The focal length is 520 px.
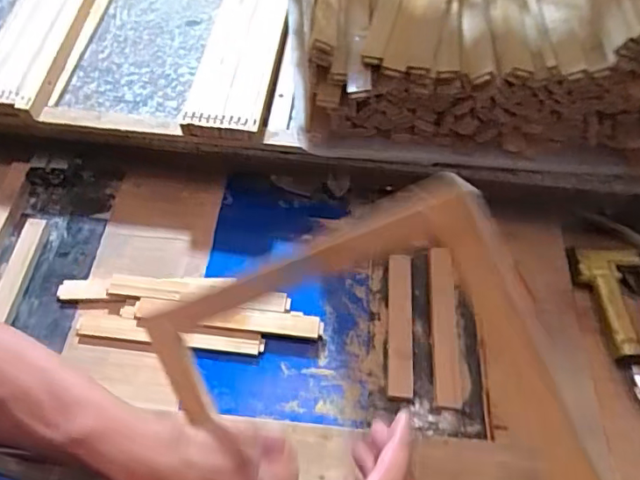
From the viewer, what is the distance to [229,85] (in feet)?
2.357

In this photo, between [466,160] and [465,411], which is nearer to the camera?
[465,411]

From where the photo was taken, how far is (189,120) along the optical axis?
69.9 cm

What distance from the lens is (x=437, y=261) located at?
0.742 metres

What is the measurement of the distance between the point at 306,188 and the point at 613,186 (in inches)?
16.93

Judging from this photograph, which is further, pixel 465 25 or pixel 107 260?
pixel 107 260

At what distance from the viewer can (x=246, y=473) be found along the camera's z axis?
412mm

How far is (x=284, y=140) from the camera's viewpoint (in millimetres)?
708

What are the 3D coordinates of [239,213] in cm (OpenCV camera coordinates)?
(-12.7, -4.2, 80.6)

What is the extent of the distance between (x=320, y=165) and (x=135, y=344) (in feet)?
1.161

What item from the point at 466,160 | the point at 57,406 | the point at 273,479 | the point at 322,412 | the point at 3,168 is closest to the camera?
the point at 273,479

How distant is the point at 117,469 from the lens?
1.216 feet

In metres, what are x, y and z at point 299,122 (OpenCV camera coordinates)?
(-0.027, -0.155, 0.675)

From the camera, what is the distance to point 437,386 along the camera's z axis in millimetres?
667

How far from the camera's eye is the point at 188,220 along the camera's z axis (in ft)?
2.682

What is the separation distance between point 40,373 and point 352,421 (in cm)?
38.2

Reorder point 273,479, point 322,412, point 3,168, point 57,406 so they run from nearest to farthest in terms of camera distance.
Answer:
point 273,479, point 57,406, point 322,412, point 3,168

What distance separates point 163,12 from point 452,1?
49.3 centimetres

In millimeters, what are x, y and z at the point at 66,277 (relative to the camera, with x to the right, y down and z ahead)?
(-361, 53, 720)

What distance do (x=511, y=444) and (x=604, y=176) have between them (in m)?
0.378

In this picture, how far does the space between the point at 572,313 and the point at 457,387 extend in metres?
0.214

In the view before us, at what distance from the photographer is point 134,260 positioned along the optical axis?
756mm

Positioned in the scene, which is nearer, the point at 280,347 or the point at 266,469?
the point at 266,469
